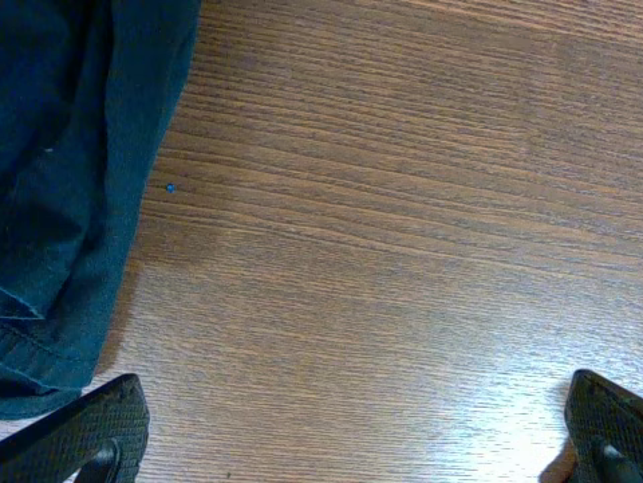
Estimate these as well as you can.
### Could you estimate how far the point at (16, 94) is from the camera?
approx. 0.14 metres

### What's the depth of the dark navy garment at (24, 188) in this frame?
approx. 0.14 metres

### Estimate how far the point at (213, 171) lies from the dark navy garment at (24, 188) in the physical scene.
approx. 0.07 metres

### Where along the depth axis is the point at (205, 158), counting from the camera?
approx. 0.19 metres

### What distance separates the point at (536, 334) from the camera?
approx. 0.20 metres

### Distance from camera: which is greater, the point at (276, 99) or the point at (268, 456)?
the point at (268, 456)

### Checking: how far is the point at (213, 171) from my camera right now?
approx. 0.19 metres

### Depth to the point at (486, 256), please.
approx. 0.19 metres

